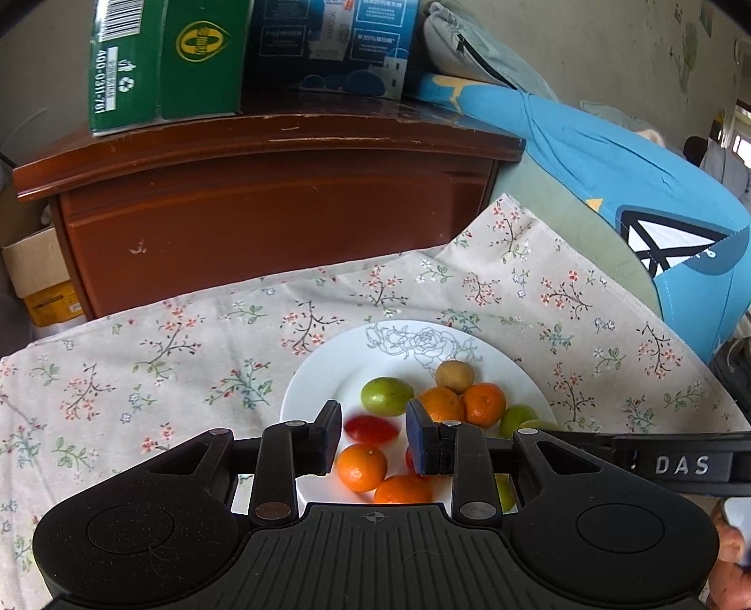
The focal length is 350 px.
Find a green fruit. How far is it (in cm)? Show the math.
Pixel: (384, 397)
Edge pixels: (361, 396), (413, 396)
Apparent size = 413 − 361 = 52 px
Actual size ≈ 3.5 cm
Depth = focal length × actual size / apparent size = 350 × 3.5 / 52 = 23.6 cm
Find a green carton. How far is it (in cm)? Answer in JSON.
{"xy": [165, 60], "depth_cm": 14.5}
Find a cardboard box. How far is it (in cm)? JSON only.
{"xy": [309, 45], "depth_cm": 36.3}
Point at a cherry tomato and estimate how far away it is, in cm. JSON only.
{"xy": [364, 429], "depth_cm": 21.2}
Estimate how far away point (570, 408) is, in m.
0.271
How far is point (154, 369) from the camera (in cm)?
23.1
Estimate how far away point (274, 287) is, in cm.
30.8
